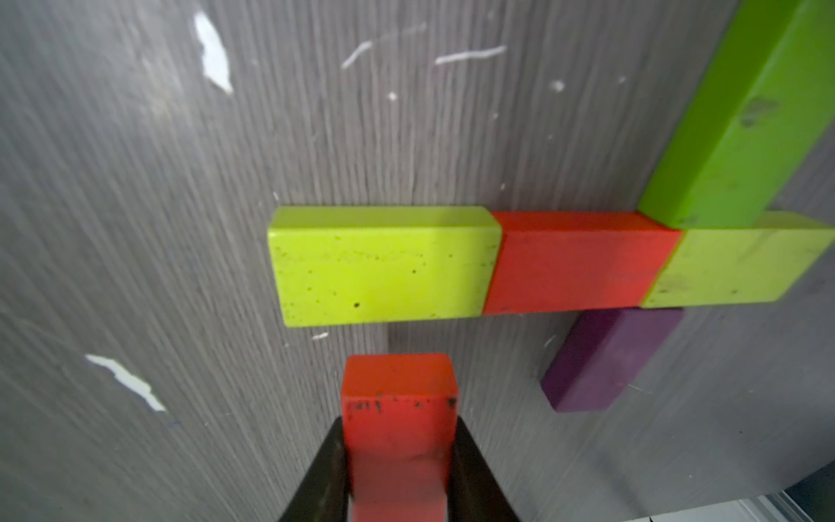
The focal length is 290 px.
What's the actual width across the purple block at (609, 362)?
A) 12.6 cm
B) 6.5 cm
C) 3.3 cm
C
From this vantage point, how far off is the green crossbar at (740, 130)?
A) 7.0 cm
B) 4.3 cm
A
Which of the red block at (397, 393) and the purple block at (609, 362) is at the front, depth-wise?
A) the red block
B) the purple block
A
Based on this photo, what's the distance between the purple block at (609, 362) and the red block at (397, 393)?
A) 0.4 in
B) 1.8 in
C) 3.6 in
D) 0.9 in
C
